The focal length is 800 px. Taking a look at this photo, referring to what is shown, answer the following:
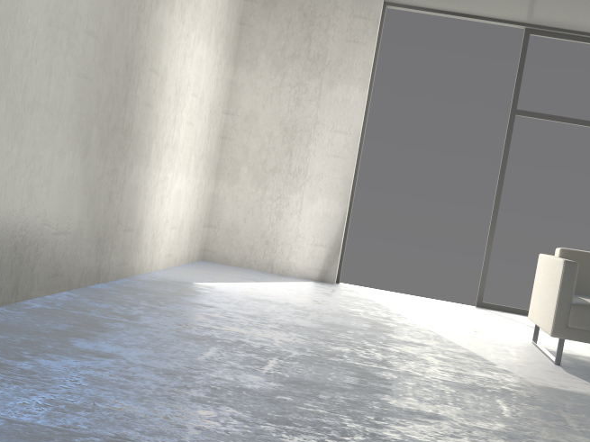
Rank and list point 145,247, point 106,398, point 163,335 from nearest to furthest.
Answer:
point 106,398
point 163,335
point 145,247

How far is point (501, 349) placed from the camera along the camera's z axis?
4.65 metres

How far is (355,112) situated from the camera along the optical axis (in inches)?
272

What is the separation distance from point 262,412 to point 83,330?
1124mm

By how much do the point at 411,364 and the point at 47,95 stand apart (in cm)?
206

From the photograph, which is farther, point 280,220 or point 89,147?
point 280,220

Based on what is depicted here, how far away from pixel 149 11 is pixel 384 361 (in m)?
2.51

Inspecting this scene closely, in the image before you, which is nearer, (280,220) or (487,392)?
(487,392)

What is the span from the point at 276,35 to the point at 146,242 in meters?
2.48

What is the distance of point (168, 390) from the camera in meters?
2.60

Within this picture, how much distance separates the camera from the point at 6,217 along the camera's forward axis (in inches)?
137

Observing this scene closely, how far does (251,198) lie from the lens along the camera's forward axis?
703cm

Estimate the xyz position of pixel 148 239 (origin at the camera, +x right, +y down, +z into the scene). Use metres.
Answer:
(-0.99, 0.13, 5.48)

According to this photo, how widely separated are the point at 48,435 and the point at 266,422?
661 millimetres

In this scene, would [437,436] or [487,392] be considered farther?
[487,392]

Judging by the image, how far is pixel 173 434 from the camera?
2.16m

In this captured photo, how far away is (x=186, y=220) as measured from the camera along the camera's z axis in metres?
6.36

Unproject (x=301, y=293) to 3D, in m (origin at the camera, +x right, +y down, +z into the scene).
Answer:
(0.05, 0.53, 5.87)

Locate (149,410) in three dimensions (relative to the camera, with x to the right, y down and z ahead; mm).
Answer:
(-422, 552, 2344)

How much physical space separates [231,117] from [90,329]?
395 centimetres

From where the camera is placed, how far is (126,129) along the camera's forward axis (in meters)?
4.71

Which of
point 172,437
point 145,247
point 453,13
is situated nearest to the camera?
point 172,437

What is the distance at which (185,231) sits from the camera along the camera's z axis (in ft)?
21.0
